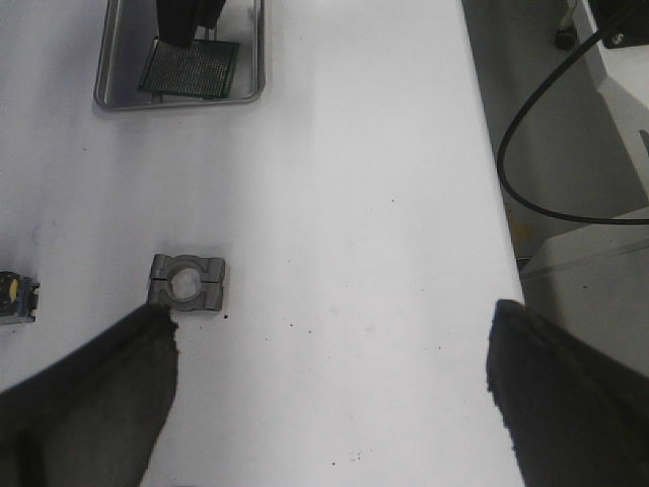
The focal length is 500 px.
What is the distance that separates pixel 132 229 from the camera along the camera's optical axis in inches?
15.26

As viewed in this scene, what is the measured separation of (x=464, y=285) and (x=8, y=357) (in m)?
0.33

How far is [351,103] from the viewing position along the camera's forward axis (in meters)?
0.42

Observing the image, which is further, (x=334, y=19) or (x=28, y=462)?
(x=334, y=19)

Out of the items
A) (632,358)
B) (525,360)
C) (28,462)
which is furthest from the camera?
(632,358)

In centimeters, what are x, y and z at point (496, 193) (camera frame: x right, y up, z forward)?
(13.1, 2.1, 38.1)

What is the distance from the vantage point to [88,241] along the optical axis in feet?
1.26

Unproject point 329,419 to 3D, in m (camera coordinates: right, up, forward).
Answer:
(0.002, -0.131, 0.330)

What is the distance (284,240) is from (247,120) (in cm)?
11.3

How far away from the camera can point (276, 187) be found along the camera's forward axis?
1.294ft

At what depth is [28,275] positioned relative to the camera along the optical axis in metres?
0.38

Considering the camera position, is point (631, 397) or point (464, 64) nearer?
point (631, 397)

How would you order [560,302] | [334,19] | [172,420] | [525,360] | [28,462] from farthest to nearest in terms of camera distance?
[560,302] → [334,19] → [172,420] → [525,360] → [28,462]

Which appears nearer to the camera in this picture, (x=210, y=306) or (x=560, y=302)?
(x=210, y=306)

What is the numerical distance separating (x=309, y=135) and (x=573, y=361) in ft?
1.14

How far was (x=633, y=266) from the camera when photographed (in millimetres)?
647

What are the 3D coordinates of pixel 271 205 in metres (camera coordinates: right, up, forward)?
(-0.042, 0.012, 0.389)

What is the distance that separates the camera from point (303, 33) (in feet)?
1.47

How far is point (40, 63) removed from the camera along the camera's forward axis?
0.45m

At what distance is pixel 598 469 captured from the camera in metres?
0.07

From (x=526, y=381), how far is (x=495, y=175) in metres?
0.32

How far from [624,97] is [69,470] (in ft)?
1.51

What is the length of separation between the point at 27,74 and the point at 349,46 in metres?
0.29
